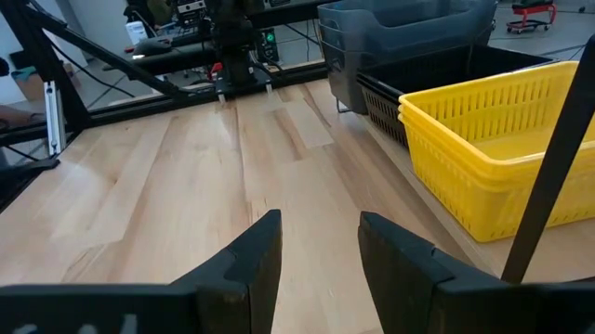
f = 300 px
(1) How far ahead, along the approach direction, is the basket near 480,122 from the gripper fingers?
A: 266 millimeters B: 172 millimeters C: 411 millimeters D: 635 millimeters
Solution: B
(2) Tell me the sideways offset of the basket near 480,122 relative to the end effector.
A: left: 156 millimeters B: right: 156 millimeters
Solution: B
